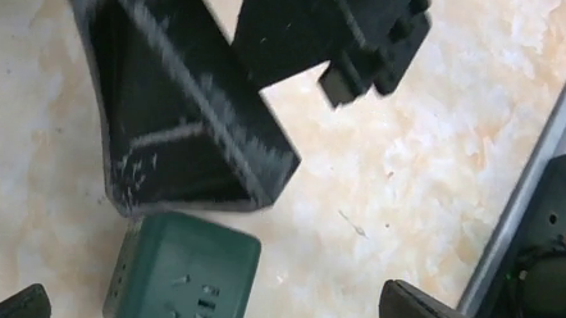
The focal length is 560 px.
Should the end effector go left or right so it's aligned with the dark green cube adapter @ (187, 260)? left
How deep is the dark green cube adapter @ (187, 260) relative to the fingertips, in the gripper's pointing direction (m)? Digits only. 0.062
